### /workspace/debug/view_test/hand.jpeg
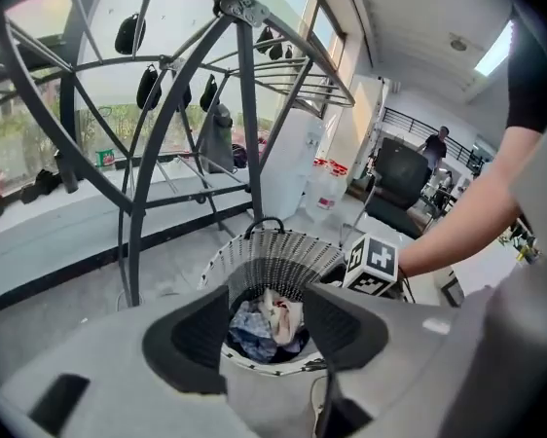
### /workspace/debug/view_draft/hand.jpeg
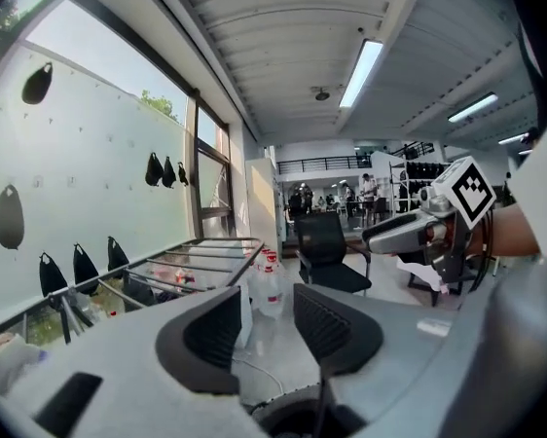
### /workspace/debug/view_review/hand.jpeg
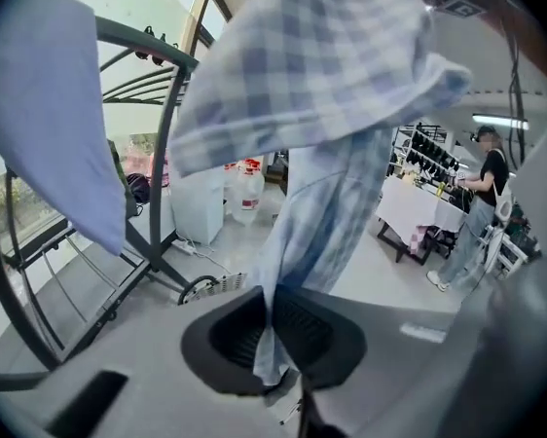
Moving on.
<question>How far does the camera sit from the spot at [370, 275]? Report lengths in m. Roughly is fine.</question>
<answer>Maybe 1.08 m.</answer>
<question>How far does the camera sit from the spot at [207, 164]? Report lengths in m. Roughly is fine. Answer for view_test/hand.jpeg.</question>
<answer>About 0.75 m from the camera.</answer>
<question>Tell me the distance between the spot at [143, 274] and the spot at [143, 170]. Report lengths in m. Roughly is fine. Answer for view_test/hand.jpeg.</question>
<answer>It's about 0.69 m.</answer>
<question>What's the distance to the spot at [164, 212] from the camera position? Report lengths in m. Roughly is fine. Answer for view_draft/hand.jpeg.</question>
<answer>I'd say 1.04 m.</answer>
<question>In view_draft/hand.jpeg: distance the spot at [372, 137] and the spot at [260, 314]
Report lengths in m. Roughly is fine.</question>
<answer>Estimated: 4.14 m.</answer>
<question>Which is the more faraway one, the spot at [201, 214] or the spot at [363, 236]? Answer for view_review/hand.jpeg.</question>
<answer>the spot at [363, 236]</answer>
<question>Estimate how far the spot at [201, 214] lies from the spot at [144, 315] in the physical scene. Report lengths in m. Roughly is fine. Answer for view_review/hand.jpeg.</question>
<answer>About 0.67 m, straight-line.</answer>
